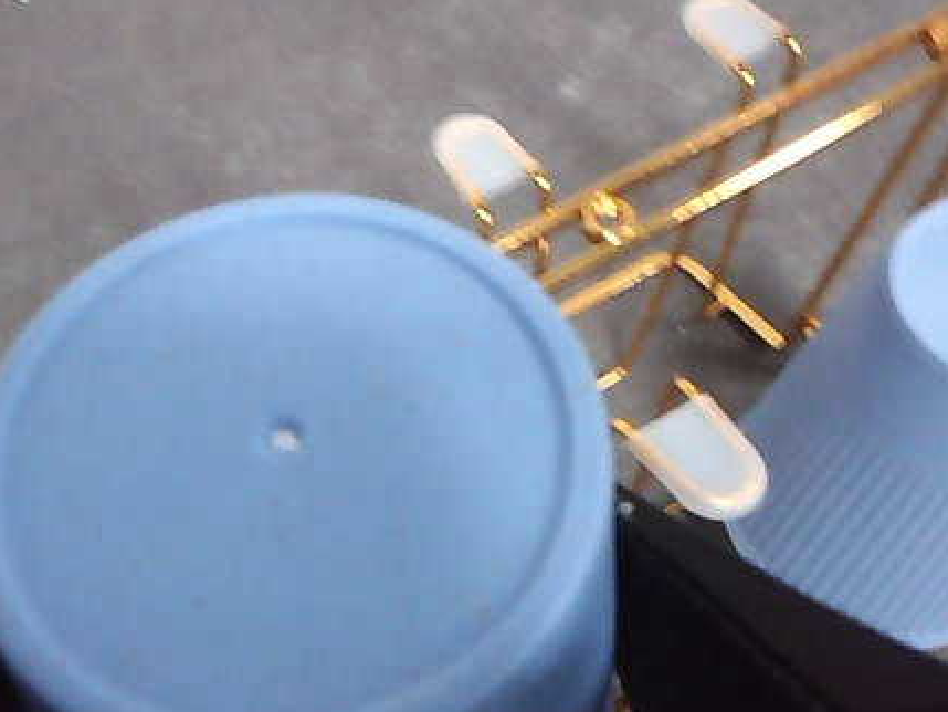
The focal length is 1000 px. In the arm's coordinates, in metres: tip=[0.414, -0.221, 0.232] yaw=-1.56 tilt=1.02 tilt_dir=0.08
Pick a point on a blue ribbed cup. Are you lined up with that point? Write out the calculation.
Blue ribbed cup: at (885, 432)
Spot straight below the gripper: (329, 516)
Gap right in the picture ≈ 0.118 m
Gap up in the picture ≈ 0.060 m
Picture right, in the arm's axes = (cos(yaw), sin(yaw)) = (cos(-1.56), sin(-1.56)) = (0.011, -1.000)
Picture up, in the arm's axes = (-sin(yaw), cos(yaw)) = (1.000, 0.011)
Move = gap right × picture right + gap up × picture up = 0.118 × (0.011, -1.000) + 0.060 × (1.000, 0.011) = (0.061, -0.117) m
Target = tip + move = (0.414, -0.221) + (0.061, -0.117) = (0.475, -0.338) m
Distance to move = √(0.061² + (-0.117)²) = 0.132 m
Lined up (within 0.02 m)? 0.132 ≥ 0.02, so no
